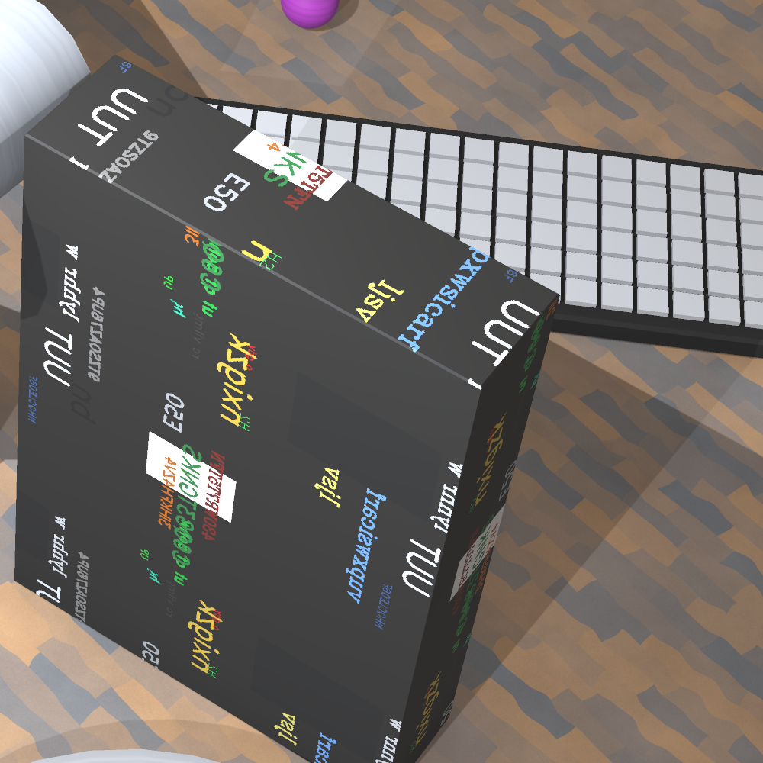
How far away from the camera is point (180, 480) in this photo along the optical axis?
41.72 inches

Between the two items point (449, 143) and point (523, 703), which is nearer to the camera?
point (523, 703)

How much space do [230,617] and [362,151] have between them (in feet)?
1.174

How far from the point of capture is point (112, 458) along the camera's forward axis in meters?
1.078

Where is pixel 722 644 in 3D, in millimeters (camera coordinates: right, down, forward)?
(162, 125, 1217)

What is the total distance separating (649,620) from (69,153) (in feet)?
1.337

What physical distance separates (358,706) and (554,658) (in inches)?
5.50

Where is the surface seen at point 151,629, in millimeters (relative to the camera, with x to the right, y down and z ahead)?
(-103, 111, 1149)

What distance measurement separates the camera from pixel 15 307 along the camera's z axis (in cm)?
129.8

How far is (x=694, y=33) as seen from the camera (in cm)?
149.9

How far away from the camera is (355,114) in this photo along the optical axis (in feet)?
4.658

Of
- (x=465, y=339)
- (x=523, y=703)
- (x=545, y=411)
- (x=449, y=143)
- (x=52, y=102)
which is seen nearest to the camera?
(x=465, y=339)

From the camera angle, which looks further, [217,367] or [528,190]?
[528,190]

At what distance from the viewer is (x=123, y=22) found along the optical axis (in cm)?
144.5

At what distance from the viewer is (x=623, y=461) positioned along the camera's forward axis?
1.282 m

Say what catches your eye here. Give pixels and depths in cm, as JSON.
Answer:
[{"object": "box", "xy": [261, 418], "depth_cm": 100.0}]

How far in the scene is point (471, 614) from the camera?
3.609ft

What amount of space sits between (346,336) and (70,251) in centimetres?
13.0
